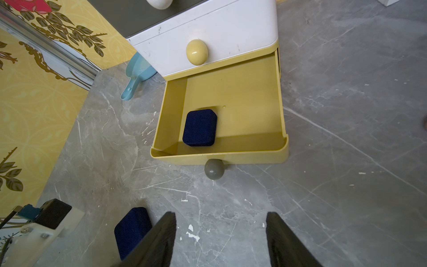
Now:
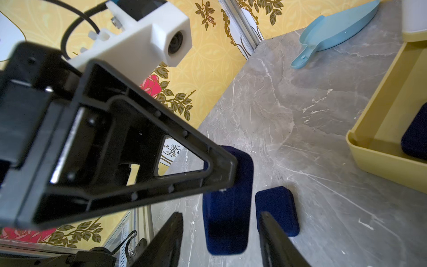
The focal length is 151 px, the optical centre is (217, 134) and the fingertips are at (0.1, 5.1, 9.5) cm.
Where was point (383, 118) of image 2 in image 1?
[179, 126]
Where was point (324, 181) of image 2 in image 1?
[162, 184]
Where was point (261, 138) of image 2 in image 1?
[116, 171]
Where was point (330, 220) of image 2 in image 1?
[169, 211]
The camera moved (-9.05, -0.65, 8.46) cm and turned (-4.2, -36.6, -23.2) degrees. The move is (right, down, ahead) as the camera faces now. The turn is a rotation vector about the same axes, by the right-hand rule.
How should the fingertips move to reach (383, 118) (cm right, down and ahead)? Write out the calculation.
Match in image 1: (179, 126)
Lens distortion: small
Corrected for the turn = (179, 126) rotated by (4.2, 36.6, 23.2) degrees = (286, 119)
Disparity in x = 286 - 383 = -97 px
Pixels from centre = 286 - 217 = 69 px
Depth = (focal length * move right - pixels from centre * move ahead) / disparity = (151 * (-9.05) - 69 * 8.46) / (-97) = (-1366.55 - 583.74) / (-97) = -1950.29 / (-97) = 20.1 cm
Right of the camera = (x - centre x) * depth / focal length = (383 - 217) * 20.1 / 151 = 22.1 cm
Down from the camera = (y - centre y) * depth / focal length = (118 - 134) * 20.1 / 151 = -2.1 cm
Offset = (right, down, depth) - fingertips = (22.1, -2.1, 20.1) - (0.1, 5.1, 9.5) = (22.0, -7.2, 10.6) cm
Is that point where the fingertips would close? no
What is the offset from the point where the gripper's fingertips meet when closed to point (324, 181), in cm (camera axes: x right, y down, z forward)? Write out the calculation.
Match in image 1: (162, 184)
Lens distortion: small
Corrected for the turn = (162, 184) rotated by (4.2, 36.6, 23.2) degrees = (247, 165)
Disparity in x = 247 - 324 = -77 px
Pixels from centre = 247 - 217 = 30 px
Depth = (focal length * move right - pixels from centre * move ahead) / disparity = (151 * (-9.05) - 30 * 8.46) / (-77) = (-1366.55 - 253.8) / (-77) = -1620.35 / (-77) = 21.0 cm
Right of the camera ~ 14.9 cm
Down from the camera ~ 6.1 cm
Offset = (right, down, depth) - fingertips = (14.9, 6.1, 21.0) - (0.1, 5.1, 9.5) = (14.8, 1.0, 11.5) cm
Is that point where the fingertips would close? no
